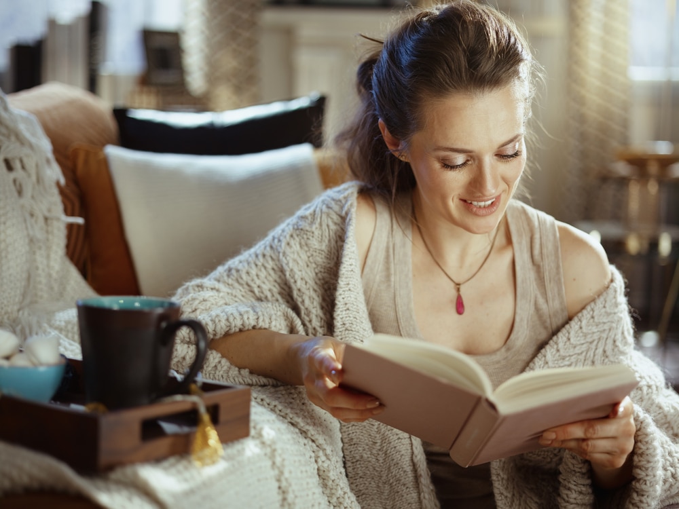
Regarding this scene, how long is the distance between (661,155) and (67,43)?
241 centimetres

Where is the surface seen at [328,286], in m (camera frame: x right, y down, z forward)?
(-0.02, 0.06, 1.30)

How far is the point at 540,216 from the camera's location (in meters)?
1.35

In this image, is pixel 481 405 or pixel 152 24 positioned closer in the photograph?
pixel 481 405

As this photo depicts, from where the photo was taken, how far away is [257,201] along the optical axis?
1.69m

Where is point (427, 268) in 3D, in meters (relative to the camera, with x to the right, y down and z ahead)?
(0.16, 0.03, 1.37)

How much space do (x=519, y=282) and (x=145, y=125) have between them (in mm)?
1040

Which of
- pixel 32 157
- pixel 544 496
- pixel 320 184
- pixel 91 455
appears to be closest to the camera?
pixel 91 455

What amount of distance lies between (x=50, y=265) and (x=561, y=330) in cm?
94

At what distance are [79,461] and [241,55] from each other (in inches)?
122

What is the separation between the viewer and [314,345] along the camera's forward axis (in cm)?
98

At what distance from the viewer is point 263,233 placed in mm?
1667

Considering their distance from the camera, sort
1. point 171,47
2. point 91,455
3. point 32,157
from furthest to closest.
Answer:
point 171,47 → point 32,157 → point 91,455

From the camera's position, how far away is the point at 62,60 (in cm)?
309

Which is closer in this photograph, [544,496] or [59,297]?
[544,496]

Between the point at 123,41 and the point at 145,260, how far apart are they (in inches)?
91.8

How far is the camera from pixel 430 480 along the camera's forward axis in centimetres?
121

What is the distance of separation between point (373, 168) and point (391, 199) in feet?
0.25

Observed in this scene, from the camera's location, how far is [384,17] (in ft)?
12.1

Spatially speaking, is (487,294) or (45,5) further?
(45,5)

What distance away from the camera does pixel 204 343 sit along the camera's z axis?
75 centimetres

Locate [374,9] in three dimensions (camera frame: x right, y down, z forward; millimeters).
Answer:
(174, -1218, 3730)

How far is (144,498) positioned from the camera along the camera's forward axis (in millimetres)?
676
